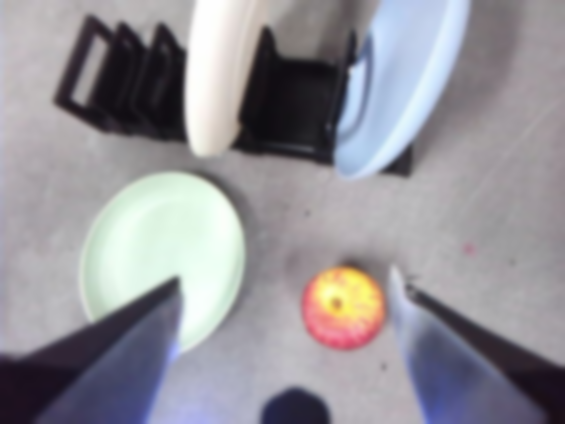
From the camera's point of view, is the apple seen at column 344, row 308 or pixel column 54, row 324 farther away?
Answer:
Pixel column 54, row 324, by depth.
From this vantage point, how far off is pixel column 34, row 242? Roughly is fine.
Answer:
Maybe 0.51 meters.
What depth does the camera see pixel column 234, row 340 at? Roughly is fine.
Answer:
The camera is 0.41 meters from pixel column 234, row 340.
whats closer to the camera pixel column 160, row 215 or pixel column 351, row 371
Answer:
Going with pixel column 351, row 371.
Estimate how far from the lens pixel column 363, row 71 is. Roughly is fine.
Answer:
It's about 0.41 meters away.
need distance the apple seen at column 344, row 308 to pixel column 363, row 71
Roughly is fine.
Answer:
Approximately 0.24 meters.
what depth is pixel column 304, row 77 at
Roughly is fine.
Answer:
Estimated at 0.45 meters.
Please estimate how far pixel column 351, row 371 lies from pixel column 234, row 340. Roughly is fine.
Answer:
About 0.12 meters.
